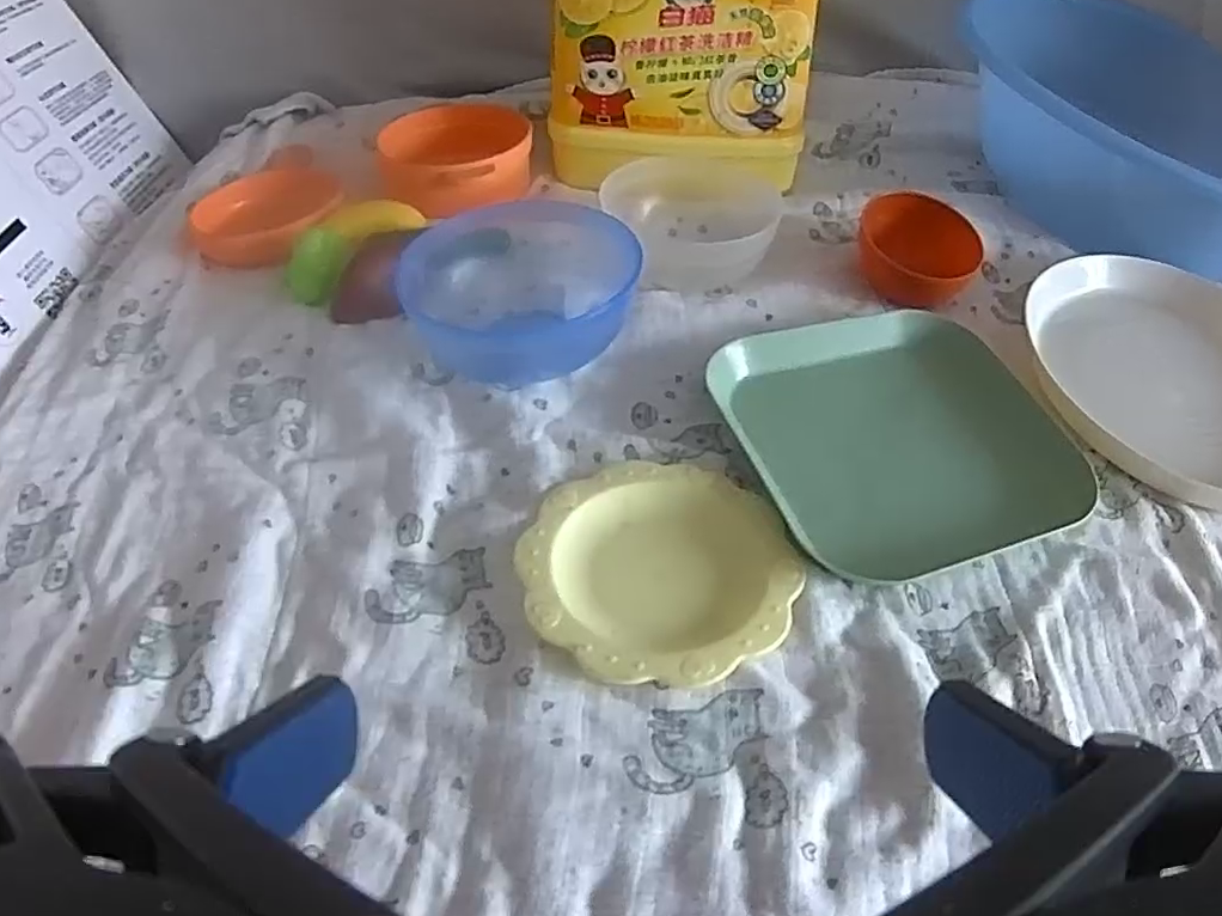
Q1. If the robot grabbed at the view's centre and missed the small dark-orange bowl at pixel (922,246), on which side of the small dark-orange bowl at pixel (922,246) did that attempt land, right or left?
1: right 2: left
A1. 2

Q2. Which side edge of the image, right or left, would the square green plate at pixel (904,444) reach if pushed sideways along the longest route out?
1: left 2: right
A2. 1

